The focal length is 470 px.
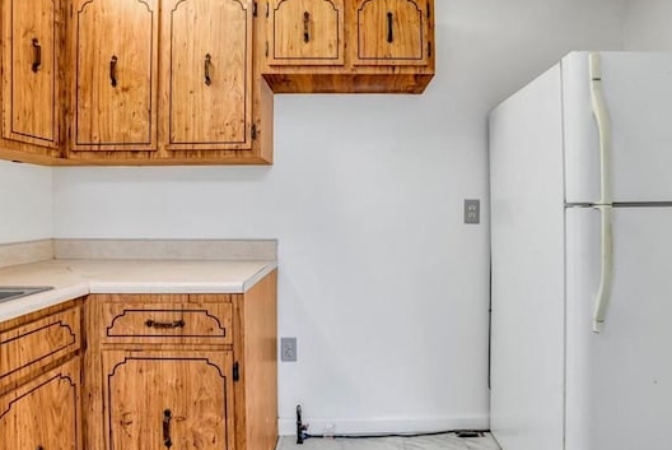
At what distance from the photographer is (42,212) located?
7.47 ft

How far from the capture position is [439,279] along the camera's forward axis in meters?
2.29

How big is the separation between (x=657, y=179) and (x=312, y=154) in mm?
1423

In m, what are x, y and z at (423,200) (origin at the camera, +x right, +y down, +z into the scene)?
(0.43, -0.12, 2.28)

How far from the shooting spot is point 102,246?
231 cm

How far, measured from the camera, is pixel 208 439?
1617 millimetres

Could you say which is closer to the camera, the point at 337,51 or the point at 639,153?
the point at 639,153

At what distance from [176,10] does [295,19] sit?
0.49m

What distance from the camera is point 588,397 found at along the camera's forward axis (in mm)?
1423

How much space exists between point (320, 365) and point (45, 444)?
45.6 inches

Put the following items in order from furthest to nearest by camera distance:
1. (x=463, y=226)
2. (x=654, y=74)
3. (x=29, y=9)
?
(x=463, y=226) → (x=29, y=9) → (x=654, y=74)

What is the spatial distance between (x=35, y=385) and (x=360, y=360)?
4.44 ft

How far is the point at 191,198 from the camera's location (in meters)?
2.31

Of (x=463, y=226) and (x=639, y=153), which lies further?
(x=463, y=226)

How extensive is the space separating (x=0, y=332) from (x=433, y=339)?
172 cm

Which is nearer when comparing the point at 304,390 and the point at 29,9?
the point at 29,9

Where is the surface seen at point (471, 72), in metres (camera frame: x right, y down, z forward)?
(0.67, -0.75, 2.28)

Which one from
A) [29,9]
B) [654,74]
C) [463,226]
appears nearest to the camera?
[654,74]

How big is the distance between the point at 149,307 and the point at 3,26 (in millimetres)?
1062

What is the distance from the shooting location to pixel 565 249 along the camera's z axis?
1453 millimetres

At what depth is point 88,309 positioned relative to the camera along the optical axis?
162cm

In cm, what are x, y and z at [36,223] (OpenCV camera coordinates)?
(-139, -1, 224)

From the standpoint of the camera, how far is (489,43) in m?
2.28
